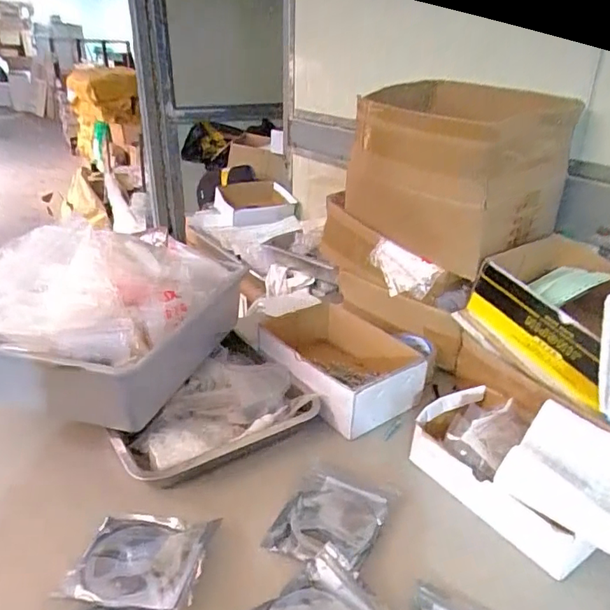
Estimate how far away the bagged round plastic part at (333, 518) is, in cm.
62.9
